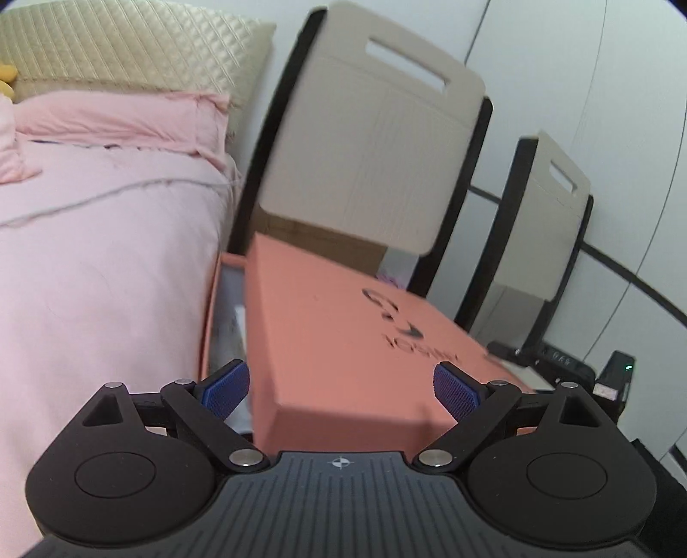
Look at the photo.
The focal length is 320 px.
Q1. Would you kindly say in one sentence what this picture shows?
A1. The picture shows a black gripper in front of a salmon-coloured box, beside a bed with pale pink bedding.

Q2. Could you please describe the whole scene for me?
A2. A black gripper reaches in from the bottom of the view towards a large salmon-coloured box with dark lettering on its lid. On the left is a bed with pale pink bedding and a quilted, cream-coloured headboard. Behind the box are two pale panels with dark edges and cut-out slots, in front of smooth white panels.

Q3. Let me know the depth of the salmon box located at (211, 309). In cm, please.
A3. About 29 centimetres.

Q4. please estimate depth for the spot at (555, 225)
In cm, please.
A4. Somewhere near 61 centimetres.

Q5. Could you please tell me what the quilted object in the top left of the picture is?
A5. It is the cream-coloured headboard of a bed.

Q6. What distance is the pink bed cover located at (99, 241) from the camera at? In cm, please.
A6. 20 centimetres, roughly.

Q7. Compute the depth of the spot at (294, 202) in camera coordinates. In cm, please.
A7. 42 centimetres or so.

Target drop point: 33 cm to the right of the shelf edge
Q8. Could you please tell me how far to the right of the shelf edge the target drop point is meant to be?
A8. 33 cm

